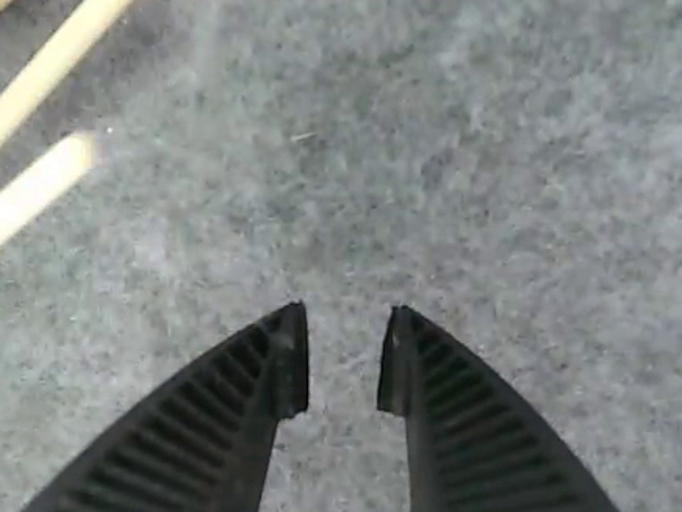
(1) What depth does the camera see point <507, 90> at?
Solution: Maybe 0.121 m.
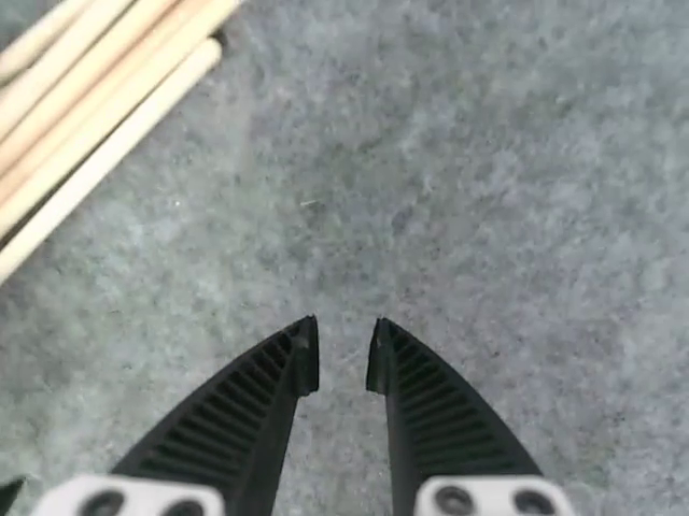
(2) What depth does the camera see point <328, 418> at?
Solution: Maybe 0.142 m.
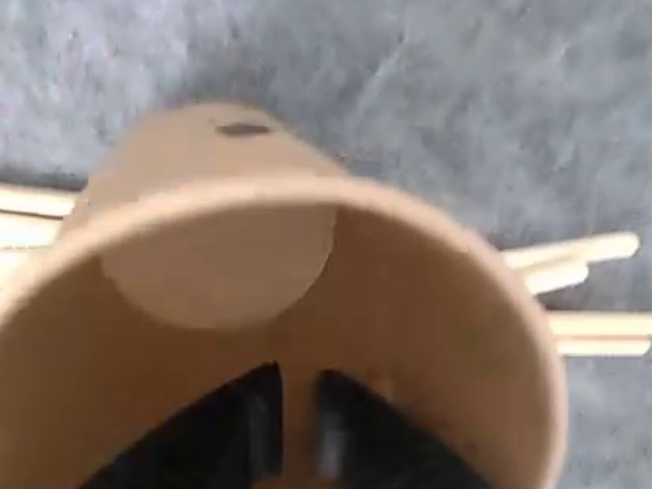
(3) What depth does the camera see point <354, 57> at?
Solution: Maybe 0.156 m.
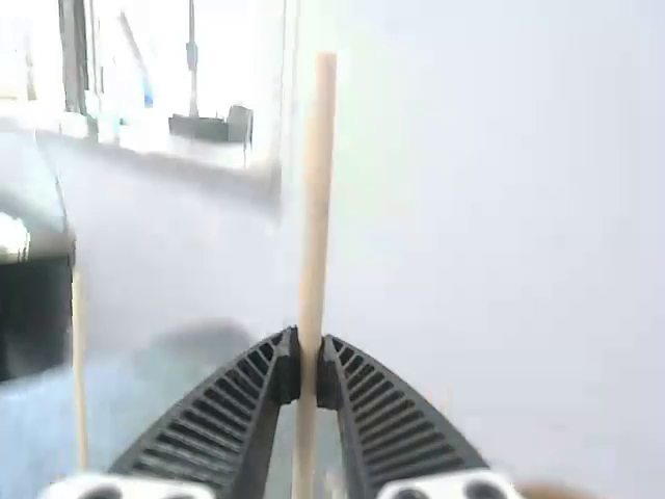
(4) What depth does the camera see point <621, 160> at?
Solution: Maybe 0.383 m.
